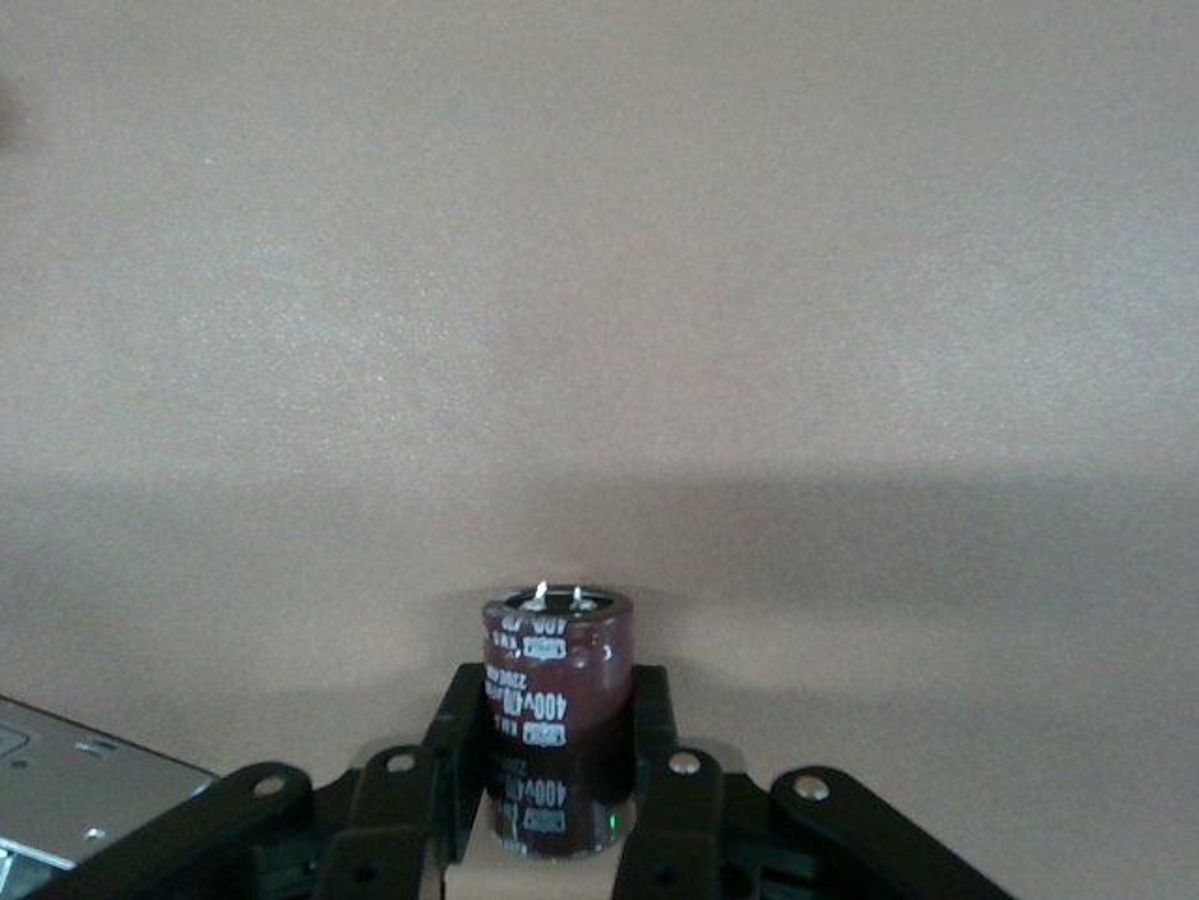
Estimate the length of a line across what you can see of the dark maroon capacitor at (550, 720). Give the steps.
Real size ≈ 2.6 cm
Endpoints: (491, 720), (630, 720)
Size in pixels = 630 - 491 = 139 px
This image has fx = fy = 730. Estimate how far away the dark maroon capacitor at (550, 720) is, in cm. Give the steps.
Depth = focal length * real size / size in pixels = 730 * 2.6 / 139 = 13.7 cm
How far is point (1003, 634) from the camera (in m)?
0.169
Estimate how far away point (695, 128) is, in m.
0.165
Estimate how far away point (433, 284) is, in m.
0.166
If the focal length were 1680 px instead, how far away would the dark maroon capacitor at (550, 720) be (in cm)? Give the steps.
Depth = focal length * real size / size in pixels = 1680 * 2.6 / 139 = 31.4 cm
